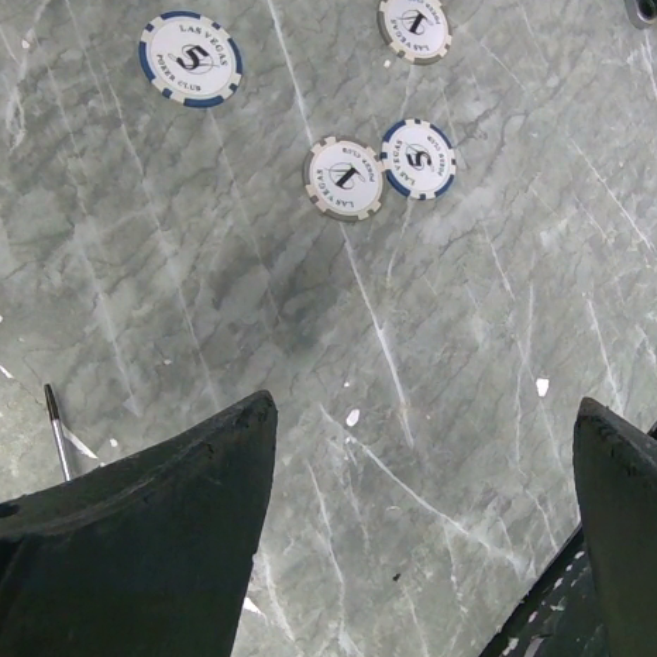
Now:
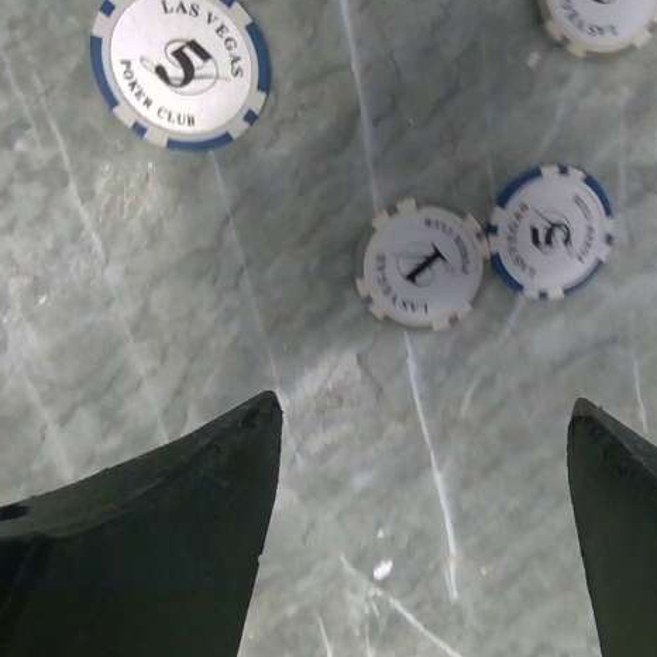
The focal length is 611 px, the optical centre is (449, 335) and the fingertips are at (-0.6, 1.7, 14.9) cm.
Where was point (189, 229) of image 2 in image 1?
[197, 155]
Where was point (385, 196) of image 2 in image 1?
[316, 137]
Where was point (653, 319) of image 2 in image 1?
[495, 216]
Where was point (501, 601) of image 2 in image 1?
[446, 446]
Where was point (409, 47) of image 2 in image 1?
[318, 56]
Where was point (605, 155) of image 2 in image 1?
[439, 116]
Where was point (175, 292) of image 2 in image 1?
[189, 196]
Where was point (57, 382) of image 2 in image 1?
[107, 261]
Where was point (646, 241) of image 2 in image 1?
[476, 167]
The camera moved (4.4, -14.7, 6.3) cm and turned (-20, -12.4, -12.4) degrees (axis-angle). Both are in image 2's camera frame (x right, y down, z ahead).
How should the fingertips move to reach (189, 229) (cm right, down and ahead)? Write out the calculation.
In image 1: (197, 155)
Lens distortion: small
With the camera's turn undone = (197, 155) rotated by (20, 12.4, 12.4) degrees = (382, -140)
Parallax in y = -140 − 229 = -369 px
Pixels from centre = -140 − 335 = -475 px
Depth = (focal length × move down − pixels from centre × move ahead) / parallax = (611 × (-14.7) − (-475) × 6.3) / (-369) = (-8981.7 − (-2992.5)) / (-369) = -5989.2 / (-369) = 16.2 cm
Right of the camera = (x − centre x) × depth / focal length = (189 − 449) × 16.2 / 611 = -6.9 cm
Down from the camera = (y − centre y) × depth / focal length = (229 − 335) × 16.2 / 611 = -2.8 cm
Offset = (right, down, depth) − fingertips = (-6.9, -2.8, 16.2) − (-0.6, 1.7, 14.9) = (-6.3, -4.5, 1.3) cm
Is that point where the fingertips would close? no
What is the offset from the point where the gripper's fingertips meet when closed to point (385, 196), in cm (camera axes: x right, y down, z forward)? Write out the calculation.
In image 1: (316, 137)
Lens distortion: small
With the camera's turn undone = (316, 137) rotated by (20, 12.4, 12.4) degrees = (517, -149)
Parallax in y = -149 − 196 = -345 px
Pixels from centre = -149 − 335 = -484 px
Depth = (focal length × move down − pixels from centre × move ahead) / parallax = (611 × (-14.7) − (-484) × 6.3) / (-345) = (-8981.7 − (-3049.2)) / (-345) = -5932.5 / (-345) = 17.2 cm
Right of the camera = (x − centre x) × depth / focal length = (385 − 449) × 17.2 / 611 = -1.8 cm
Down from the camera = (y − centre y) × depth / focal length = (196 − 335) × 17.2 / 611 = -3.9 cm
Offset = (right, down, depth) − fingertips = (-1.8, -3.9, 17.2) − (-0.6, 1.7, 14.9) = (-1.2, -5.6, 2.3) cm
Is that point where the fingertips would close? no
